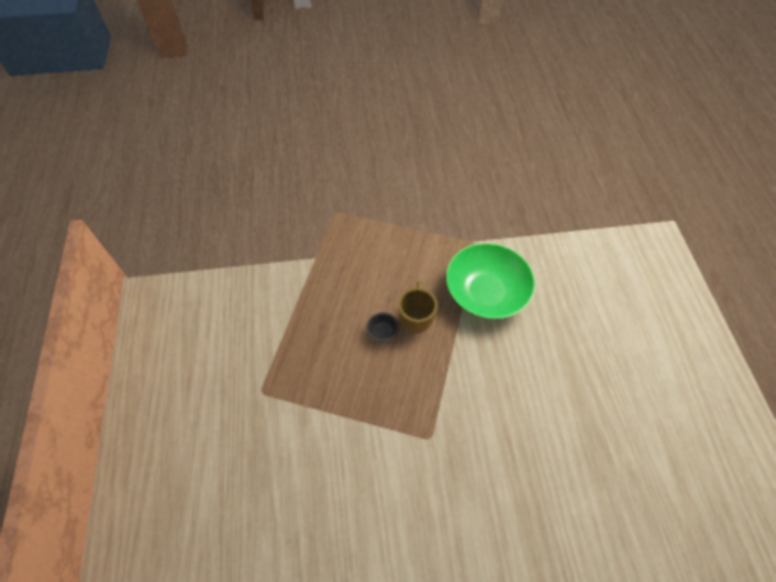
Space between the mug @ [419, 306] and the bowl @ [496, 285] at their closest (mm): 38 mm
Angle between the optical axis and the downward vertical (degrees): 31°
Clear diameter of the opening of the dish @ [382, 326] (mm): 53 mm
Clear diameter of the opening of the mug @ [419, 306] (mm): 63 mm
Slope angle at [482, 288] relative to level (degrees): 0°
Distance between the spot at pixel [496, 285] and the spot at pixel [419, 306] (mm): 165 mm
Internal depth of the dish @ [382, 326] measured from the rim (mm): 18 mm
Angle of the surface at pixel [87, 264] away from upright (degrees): 0°
